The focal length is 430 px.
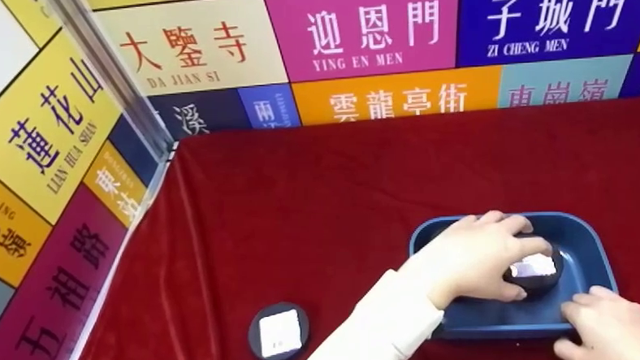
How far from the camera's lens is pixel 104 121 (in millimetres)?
825

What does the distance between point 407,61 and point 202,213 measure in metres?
0.45

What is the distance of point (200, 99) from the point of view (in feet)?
2.91

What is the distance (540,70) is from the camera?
75.6 cm

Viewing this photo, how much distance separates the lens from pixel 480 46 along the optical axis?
73.6 centimetres

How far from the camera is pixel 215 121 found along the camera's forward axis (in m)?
0.92

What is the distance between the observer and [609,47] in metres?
0.70

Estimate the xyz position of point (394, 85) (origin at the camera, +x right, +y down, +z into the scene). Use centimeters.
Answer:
(14.4, -17.7, 81.3)

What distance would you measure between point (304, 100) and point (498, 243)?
533 millimetres

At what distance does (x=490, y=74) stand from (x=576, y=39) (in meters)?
0.15

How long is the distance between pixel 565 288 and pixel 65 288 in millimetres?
734

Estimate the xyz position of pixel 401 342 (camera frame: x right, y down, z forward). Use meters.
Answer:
(0.076, 0.151, 0.381)

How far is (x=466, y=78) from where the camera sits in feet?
2.58

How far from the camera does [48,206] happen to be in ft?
2.27

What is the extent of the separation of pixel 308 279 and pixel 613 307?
39.6 centimetres

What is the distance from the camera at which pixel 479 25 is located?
707 millimetres

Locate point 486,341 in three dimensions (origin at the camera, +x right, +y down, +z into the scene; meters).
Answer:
(0.211, 0.205, 0.506)
